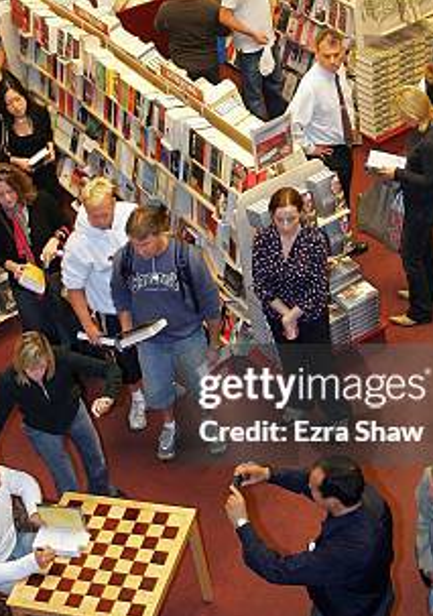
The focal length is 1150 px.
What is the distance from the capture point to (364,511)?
3.99 meters

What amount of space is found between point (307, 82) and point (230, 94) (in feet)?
1.55

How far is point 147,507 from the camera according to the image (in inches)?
210

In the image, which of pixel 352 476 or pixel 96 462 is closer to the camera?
pixel 352 476

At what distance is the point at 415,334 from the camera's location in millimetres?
6919

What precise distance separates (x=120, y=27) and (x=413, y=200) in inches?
109

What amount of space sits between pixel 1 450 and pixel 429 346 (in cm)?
259

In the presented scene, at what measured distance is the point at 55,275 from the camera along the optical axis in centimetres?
644

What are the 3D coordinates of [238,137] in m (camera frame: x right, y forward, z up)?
(0.13, 6.53, 0.98)

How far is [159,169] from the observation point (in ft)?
23.6

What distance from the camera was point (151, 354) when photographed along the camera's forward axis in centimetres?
610

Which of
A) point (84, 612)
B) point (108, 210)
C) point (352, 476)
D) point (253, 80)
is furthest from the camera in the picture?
point (253, 80)

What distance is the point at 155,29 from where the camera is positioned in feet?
29.3

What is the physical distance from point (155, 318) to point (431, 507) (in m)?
2.13

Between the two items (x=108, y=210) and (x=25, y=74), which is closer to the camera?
(x=108, y=210)

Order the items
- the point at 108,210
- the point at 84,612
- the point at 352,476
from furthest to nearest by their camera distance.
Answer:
the point at 108,210
the point at 84,612
the point at 352,476

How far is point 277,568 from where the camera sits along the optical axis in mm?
4055

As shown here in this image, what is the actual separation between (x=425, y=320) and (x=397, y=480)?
124cm

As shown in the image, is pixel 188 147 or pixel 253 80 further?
pixel 253 80

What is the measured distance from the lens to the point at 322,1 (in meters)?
8.54

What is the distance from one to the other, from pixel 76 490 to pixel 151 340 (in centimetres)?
88

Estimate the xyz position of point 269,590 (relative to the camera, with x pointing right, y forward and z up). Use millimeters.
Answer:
(259, 5743, -1365)

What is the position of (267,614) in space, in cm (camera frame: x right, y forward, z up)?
(24, 562, -145)
